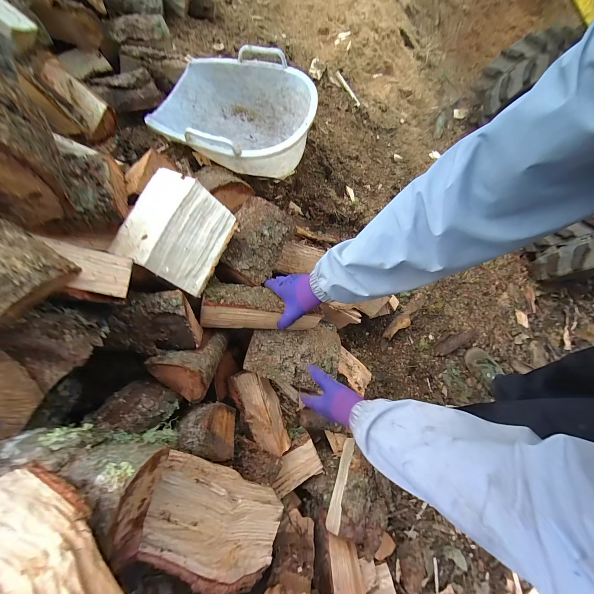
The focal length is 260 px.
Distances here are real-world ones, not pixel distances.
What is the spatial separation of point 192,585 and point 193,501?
8.1 cm

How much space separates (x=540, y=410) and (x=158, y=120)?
109.2 cm

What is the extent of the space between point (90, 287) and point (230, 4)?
58.95 inches

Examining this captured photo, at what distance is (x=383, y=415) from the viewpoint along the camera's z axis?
1.267 feet

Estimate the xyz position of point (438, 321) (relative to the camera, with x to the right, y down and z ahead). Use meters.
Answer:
(0.585, 0.101, 1.068)

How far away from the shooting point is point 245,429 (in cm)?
59.4

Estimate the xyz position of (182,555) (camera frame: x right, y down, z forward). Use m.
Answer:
(-0.137, 0.311, 0.311)

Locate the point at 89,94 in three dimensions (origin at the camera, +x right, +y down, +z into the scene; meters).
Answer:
(-0.528, -0.515, 0.658)

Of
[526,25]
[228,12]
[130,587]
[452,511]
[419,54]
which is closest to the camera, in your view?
[452,511]

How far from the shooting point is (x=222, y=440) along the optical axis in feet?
1.465

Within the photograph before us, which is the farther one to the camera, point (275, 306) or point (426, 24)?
point (426, 24)

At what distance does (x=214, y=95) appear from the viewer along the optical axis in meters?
0.842

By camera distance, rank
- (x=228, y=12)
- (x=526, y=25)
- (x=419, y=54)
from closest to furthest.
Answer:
(x=228, y=12) < (x=419, y=54) < (x=526, y=25)

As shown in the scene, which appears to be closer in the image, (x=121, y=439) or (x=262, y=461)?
(x=121, y=439)

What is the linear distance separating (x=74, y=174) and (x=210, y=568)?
0.586 metres

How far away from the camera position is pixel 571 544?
194 millimetres

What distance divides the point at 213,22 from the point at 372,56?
82.5 centimetres

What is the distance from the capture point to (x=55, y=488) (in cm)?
22.7

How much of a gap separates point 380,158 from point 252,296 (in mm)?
1045

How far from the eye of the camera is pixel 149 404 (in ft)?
1.375

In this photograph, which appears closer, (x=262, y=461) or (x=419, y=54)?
(x=262, y=461)

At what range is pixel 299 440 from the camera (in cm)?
63.5

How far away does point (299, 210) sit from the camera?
873 millimetres
